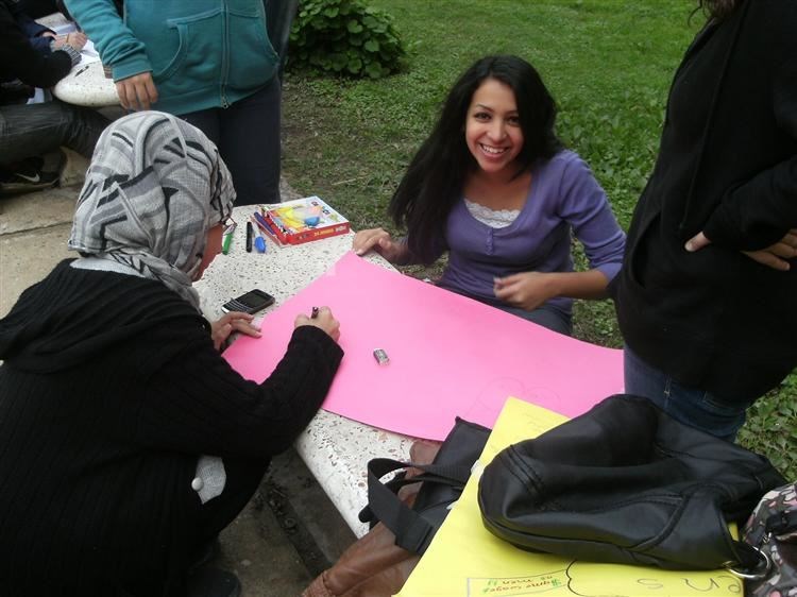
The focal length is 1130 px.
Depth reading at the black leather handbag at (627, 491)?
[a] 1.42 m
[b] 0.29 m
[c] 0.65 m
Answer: a
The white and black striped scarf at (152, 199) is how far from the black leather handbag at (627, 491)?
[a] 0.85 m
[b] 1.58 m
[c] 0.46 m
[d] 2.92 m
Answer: a
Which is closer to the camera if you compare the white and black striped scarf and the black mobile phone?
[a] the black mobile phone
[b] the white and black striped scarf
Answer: b
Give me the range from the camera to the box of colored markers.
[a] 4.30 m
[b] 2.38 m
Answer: b
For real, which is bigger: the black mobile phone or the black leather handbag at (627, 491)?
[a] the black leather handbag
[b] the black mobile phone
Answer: a
